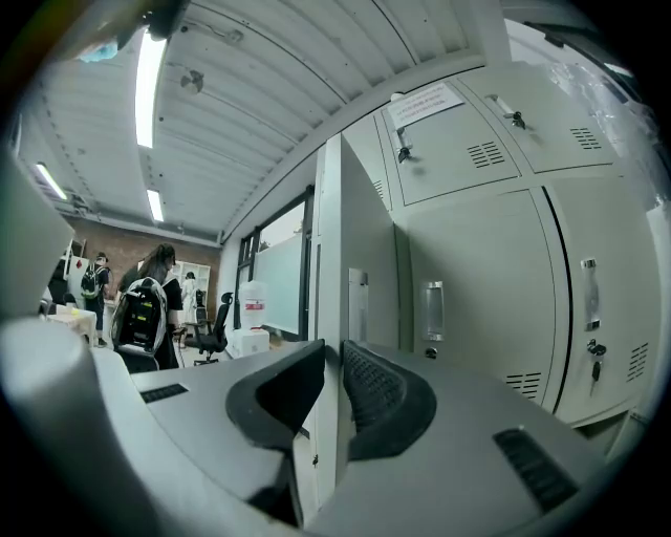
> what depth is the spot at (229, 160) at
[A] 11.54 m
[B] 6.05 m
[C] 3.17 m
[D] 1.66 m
[D] 1.66 m
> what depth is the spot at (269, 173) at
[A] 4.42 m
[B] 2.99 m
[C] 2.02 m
[C] 2.02 m
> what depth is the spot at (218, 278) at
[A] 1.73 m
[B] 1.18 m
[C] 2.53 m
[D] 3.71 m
[D] 3.71 m
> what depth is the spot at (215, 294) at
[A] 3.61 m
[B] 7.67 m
[A] 3.61 m
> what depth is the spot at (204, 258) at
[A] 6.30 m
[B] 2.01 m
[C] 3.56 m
[C] 3.56 m
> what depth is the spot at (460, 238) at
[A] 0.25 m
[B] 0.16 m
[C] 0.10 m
[A] 0.25 m
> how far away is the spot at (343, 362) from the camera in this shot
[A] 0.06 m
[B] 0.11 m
[B] 0.11 m
